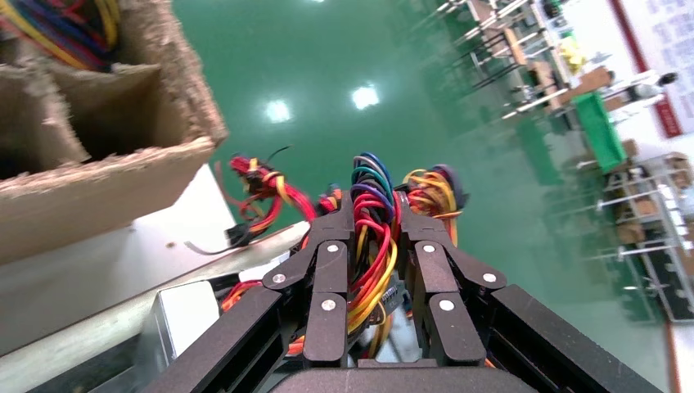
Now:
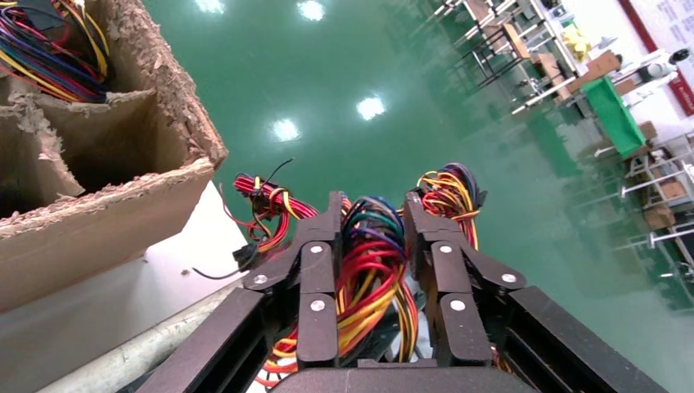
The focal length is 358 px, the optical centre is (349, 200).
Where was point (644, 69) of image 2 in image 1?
[633, 88]
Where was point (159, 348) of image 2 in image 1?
[150, 313]
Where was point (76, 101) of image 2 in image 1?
[83, 69]
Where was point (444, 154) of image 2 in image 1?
[433, 151]
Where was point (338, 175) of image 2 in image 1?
[327, 162]
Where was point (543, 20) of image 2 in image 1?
[543, 29]
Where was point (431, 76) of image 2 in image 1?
[428, 72]
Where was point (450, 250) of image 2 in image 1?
[433, 249]
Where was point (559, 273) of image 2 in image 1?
[531, 277]
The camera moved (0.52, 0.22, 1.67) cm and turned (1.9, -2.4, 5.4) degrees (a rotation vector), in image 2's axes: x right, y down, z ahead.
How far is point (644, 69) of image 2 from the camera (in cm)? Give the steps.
In image 1: (633, 88)
Lens distortion: small
With the camera's turn undone = (633, 88) rotated by (-1.9, 2.4, -5.4) degrees = (643, 70)
Shift in x = 643 - 644 = -1 px, too small to triangulate
Depth ~ 429.6 cm
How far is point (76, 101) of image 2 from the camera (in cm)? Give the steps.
In image 1: (83, 69)
Lens distortion: small
With the camera's turn undone = (83, 69) rotated by (-1.9, 2.4, -5.4) degrees = (98, 110)
Shift in x = 98 - 76 = 22 px
Pixels from centre = 98 - 349 = -251 px
Depth = (focal length * move right - pixels from centre * move ahead) / shift = (358 * 0.52 - (-251) * 1.67) / 22 = (186.16 - (-419.17)) / 22 = 605.33 / 22 = 27.5 cm
